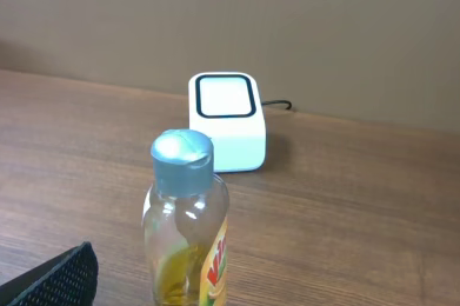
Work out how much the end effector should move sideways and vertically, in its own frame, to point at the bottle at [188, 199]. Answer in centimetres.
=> 4.7 centimetres left, 4.4 centimetres down
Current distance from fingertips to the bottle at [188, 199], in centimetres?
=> approximately 11.0 centimetres
